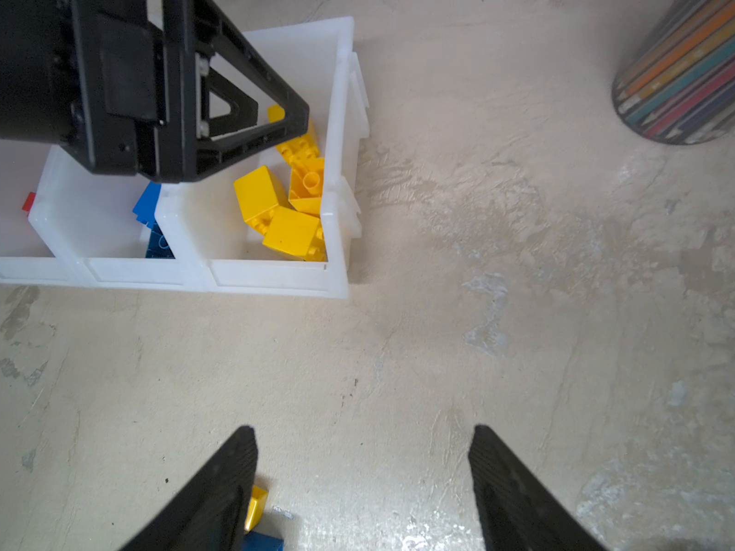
### Of the surface at 187,102 and the surface at 217,528, is the latter farther from the camera?
no

### Report the depth value at the surface at 366,433. Answer in centimetres. A rough figure will do.
23 centimeters

### I need to know: is the surface at 217,397 over 10 centimeters from the camera?
yes

### The surface at 212,443 is how far from the camera? Answer in centimetres. A rough figure will do.
25 centimeters

